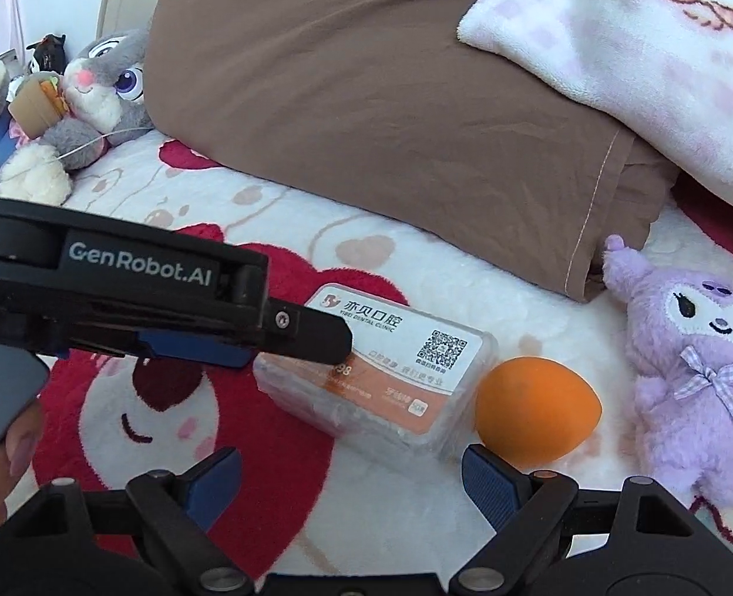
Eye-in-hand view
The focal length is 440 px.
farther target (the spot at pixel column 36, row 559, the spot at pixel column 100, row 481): The spot at pixel column 100, row 481
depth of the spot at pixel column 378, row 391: 16 centimetres
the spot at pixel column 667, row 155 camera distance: 18 centimetres
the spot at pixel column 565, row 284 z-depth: 20 centimetres
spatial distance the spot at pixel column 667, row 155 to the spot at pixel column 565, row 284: 10 centimetres
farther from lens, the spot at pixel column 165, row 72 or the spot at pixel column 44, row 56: The spot at pixel column 44, row 56
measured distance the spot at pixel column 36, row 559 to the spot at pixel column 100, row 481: 16 centimetres
